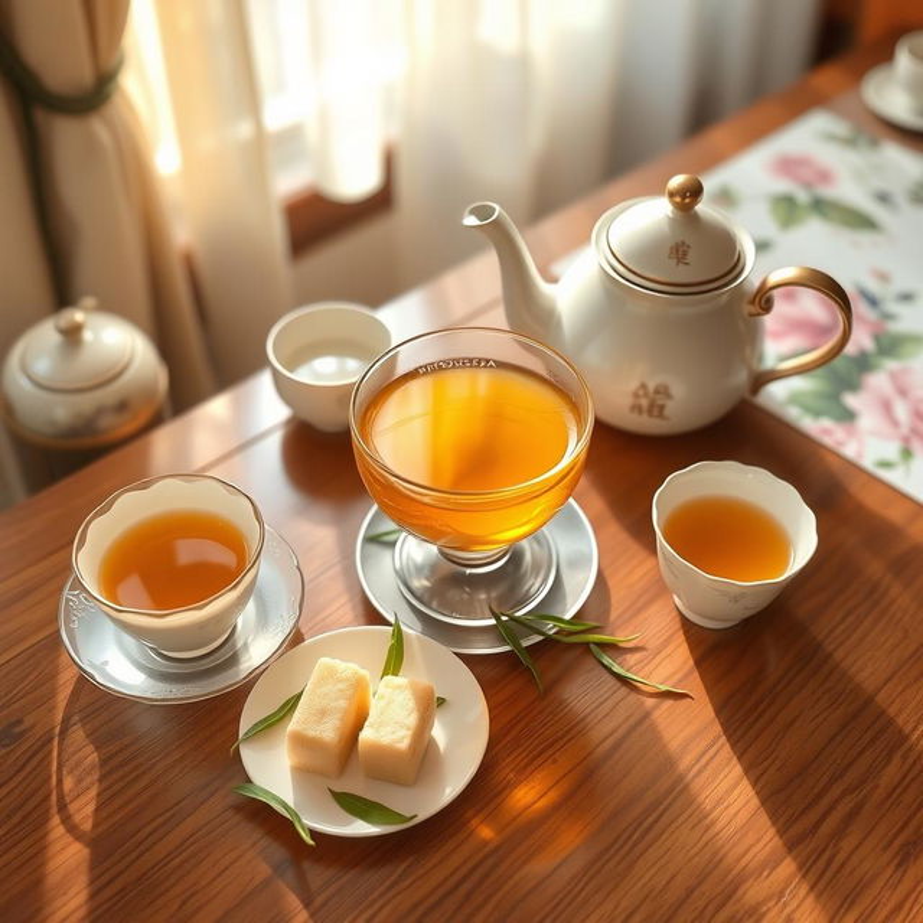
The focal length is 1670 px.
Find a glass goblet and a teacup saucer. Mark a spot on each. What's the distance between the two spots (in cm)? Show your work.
Glass goblet: pixel (470, 463), depth: about 83.3 cm
Teacup saucer: pixel (478, 635), depth: about 84.1 cm
Offset across the image: about 8.6 cm
Depth offset = 84.1 - 83.3 = 0.8 cm
Distance = sqrt(offset across the image^2 + depth offset^2) = sqrt(8.6^2 + 0.8^2) = 8.6 cm
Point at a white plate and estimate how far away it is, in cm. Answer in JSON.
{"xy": [437, 759], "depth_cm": 78.4}
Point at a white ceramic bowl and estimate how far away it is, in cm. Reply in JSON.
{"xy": [152, 502], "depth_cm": 83.3}
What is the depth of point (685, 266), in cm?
86.1
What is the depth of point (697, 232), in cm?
86.3
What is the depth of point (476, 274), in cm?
104.8
